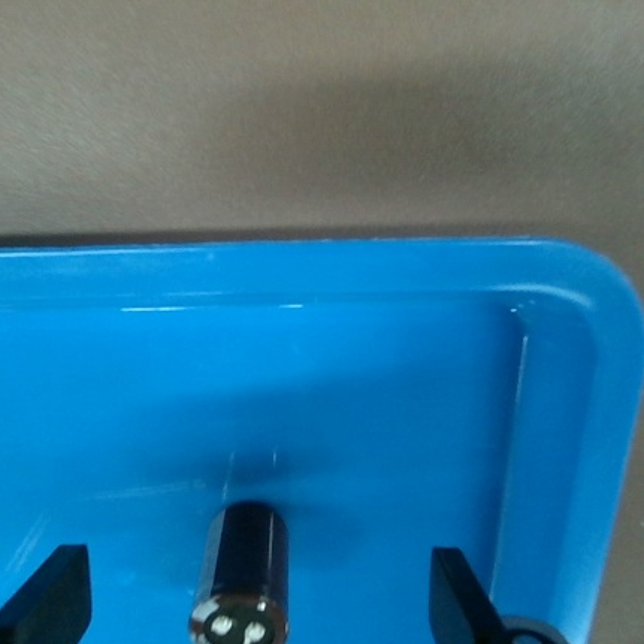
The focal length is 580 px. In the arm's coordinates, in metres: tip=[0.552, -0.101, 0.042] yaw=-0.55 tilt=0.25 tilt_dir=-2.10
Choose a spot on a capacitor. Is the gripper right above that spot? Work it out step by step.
Capacitor: pixel (247, 584)
Spot straight below the gripper: (266, 487)
Gap right in the picture ≈ -0.005 m
Gap up in the picture ≈ -0.009 m
Picture right, in the arm's axes = (cos(yaw), sin(yaw)) = (cos(-0.55), sin(-0.55)) = (0.853, -0.523)
Picture up, in the arm's axes = (-sin(yaw), cos(yaw)) = (0.523, 0.853)
Move = gap right * picture right + gap up * picture up = -0.005 * (0.853, -0.523) + (-0.009) * (0.523, 0.853) = (-0.009, -0.005) m
Goal = tip + move = (0.552, -0.101) + (-0.009, -0.005) = (0.543, -0.106) m
Length of the move = sqrt((-0.009)^2 + (-0.005)^2) = 0.010 m
Lined up (within 0.02 m)? 0.010 < 0.02, so yes
